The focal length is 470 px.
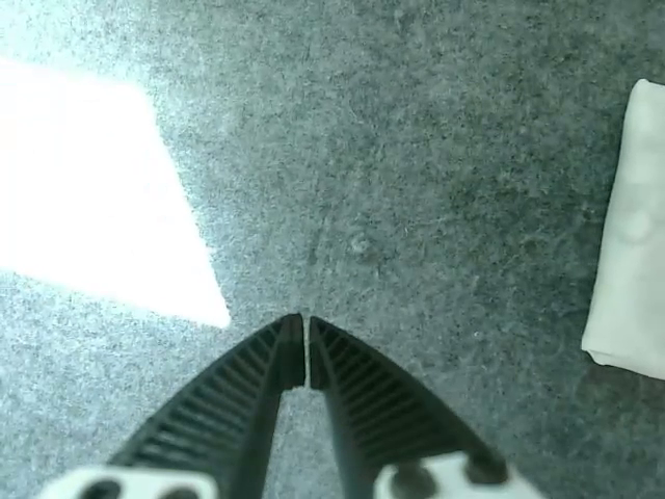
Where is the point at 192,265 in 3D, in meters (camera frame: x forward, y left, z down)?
(0.276, 0.081, 0.009)

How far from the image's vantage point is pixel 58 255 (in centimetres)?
28.2

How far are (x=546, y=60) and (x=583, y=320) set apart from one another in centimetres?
14.5

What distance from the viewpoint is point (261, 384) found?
10.2cm

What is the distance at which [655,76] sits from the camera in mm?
256

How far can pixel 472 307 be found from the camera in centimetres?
26.2

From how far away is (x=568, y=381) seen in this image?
25.8 centimetres

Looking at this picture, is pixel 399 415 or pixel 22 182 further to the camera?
pixel 22 182

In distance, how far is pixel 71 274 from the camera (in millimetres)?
281

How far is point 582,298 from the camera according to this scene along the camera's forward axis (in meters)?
0.257

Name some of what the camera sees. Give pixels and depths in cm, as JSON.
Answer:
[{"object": "white shirt", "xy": [634, 239], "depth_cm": 25.4}]

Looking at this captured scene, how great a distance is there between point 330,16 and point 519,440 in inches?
10.27

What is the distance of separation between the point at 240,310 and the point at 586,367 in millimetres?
195

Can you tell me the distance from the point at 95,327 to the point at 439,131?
0.231 meters

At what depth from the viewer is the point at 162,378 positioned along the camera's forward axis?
0.276 metres

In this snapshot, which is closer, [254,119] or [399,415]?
[399,415]

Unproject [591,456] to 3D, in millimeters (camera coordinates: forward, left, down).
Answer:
(257, -143, 113)
